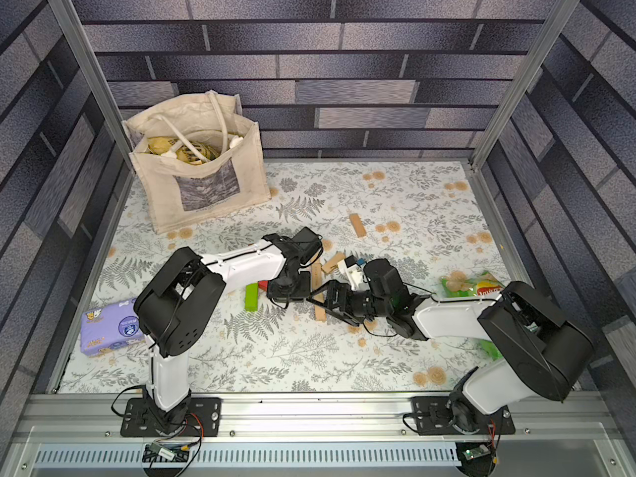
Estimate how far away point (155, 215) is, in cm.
101.1
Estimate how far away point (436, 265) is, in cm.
99.0
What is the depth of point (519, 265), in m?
1.044
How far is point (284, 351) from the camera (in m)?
0.845
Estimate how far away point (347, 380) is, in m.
0.804
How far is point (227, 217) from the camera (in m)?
1.091
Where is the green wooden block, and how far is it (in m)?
(252, 290), 0.914 m
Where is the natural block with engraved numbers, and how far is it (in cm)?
(317, 272), 96.1 cm
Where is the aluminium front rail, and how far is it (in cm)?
(290, 416), 77.3 cm
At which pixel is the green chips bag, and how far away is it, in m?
(455, 284), 0.880 m
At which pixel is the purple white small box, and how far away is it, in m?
(102, 329), 0.824 m
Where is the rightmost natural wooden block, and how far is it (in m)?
(357, 223), 1.072 m
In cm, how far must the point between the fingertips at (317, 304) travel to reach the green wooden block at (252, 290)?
16.9
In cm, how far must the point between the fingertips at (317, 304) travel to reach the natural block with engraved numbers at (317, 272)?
10.7
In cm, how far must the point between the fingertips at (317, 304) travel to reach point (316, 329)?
6.4
